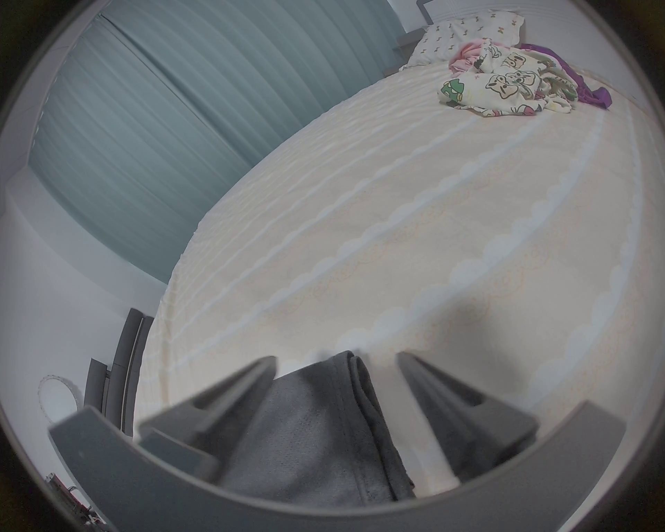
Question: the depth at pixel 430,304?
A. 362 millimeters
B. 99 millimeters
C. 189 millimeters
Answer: B.

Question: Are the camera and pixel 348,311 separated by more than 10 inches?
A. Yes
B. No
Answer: B.

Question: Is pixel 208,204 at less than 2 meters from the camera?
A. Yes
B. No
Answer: A.

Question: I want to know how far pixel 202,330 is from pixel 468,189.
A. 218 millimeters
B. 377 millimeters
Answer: B.

